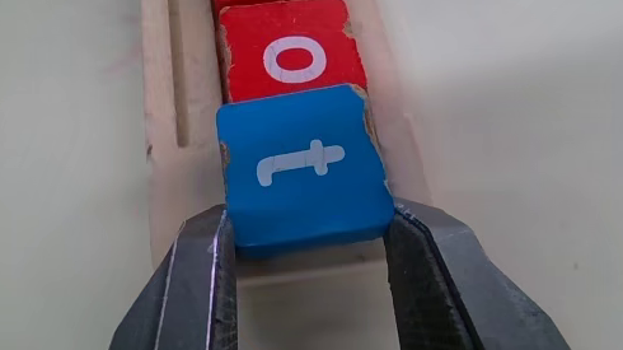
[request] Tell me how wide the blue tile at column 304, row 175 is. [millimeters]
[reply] 30 millimeters
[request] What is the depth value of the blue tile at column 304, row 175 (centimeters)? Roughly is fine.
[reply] 10 centimeters
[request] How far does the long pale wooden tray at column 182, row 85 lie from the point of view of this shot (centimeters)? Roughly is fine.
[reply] 12 centimeters
